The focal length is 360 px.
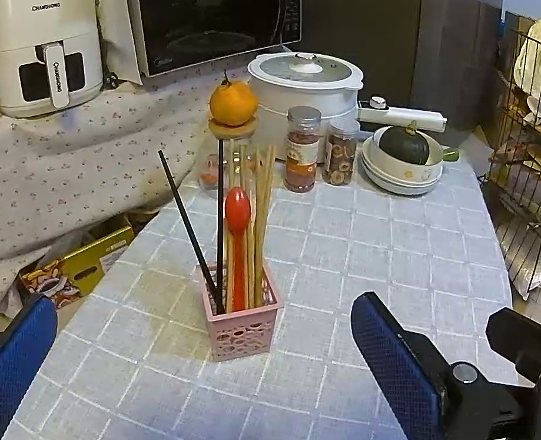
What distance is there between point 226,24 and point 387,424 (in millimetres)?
770

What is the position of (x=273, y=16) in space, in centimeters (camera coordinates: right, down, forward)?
(2.3, -48.0, 77.1)

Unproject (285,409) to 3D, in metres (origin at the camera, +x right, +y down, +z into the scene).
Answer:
(0.025, 0.212, 0.369)

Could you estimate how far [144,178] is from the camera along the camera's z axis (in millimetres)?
777

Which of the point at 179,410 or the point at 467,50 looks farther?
the point at 467,50

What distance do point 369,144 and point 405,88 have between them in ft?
1.156

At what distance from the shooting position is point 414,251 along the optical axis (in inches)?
22.32

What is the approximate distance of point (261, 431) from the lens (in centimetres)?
34.7

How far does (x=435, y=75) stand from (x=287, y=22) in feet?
1.344

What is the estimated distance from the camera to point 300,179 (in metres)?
0.655

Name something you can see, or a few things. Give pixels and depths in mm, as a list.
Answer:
- microwave (206, 12): 649 mm
- pink perforated holder (242, 325): 369 mm
- red spoon (236, 214): 368 mm
- grey checked tablecloth (325, 283): 514 mm

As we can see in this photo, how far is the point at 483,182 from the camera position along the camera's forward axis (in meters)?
0.816

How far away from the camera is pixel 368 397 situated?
15.01 inches

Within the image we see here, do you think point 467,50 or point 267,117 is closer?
point 267,117

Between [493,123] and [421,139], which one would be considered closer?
[421,139]

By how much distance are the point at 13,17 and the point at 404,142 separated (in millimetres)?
749

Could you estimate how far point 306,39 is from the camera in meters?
1.047

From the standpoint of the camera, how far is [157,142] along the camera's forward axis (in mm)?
780
